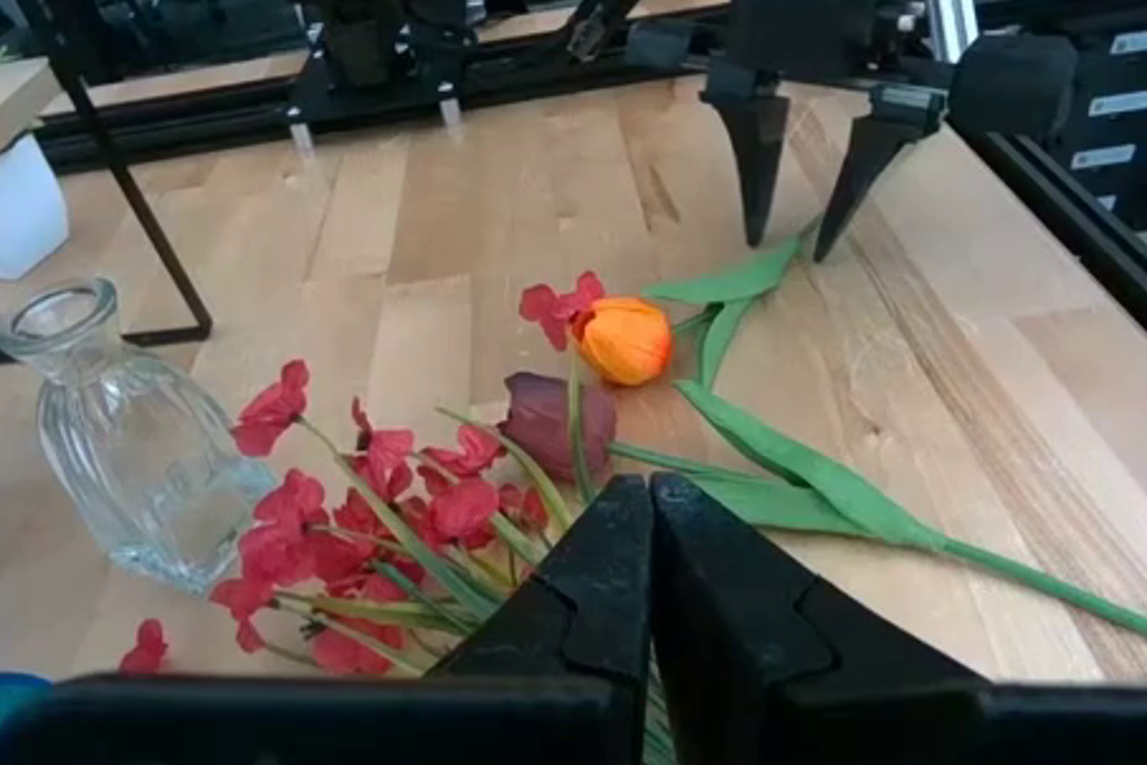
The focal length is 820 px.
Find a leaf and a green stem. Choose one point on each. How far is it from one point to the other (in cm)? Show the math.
Leaf: at (811, 469), depth ≈ 28.7 cm
Green stem: at (998, 563), depth ≈ 26.8 cm
Gap across the image ≈ 6.3 cm
Depth gap = 28.7 − 26.8 = 1.9 cm
Total distance = √(gap across the image² + depth gap²) = √(6.3² + 1.9²) = 6.6 cm
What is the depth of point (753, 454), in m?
0.29
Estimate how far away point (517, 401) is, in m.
0.31
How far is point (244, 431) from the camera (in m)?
0.26
